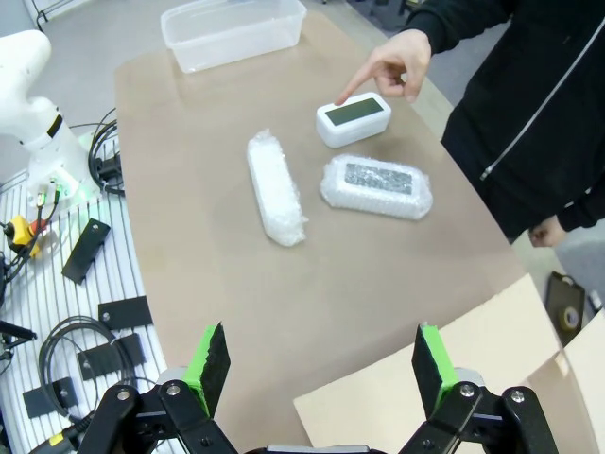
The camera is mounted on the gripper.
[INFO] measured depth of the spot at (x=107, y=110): 1891 mm
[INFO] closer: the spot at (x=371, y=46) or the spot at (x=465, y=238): the spot at (x=465, y=238)
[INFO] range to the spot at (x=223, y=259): 521 mm
